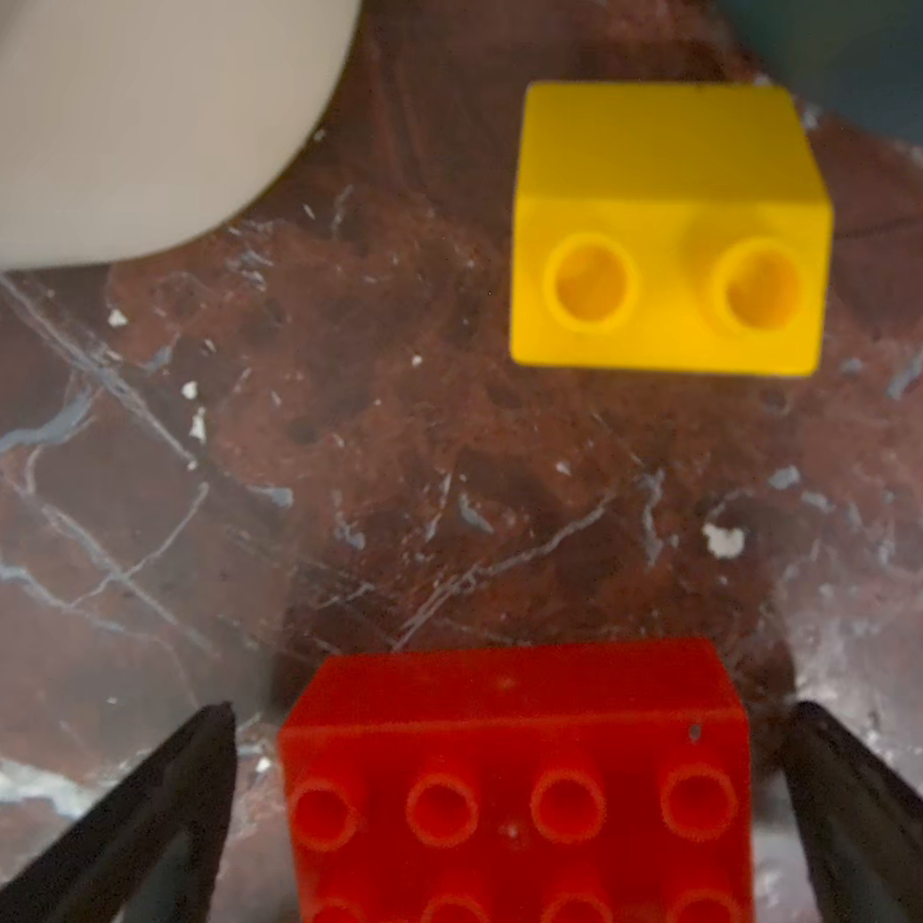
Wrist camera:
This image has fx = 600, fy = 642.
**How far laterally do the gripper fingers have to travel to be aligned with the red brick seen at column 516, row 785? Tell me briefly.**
Approximately 2 mm right.

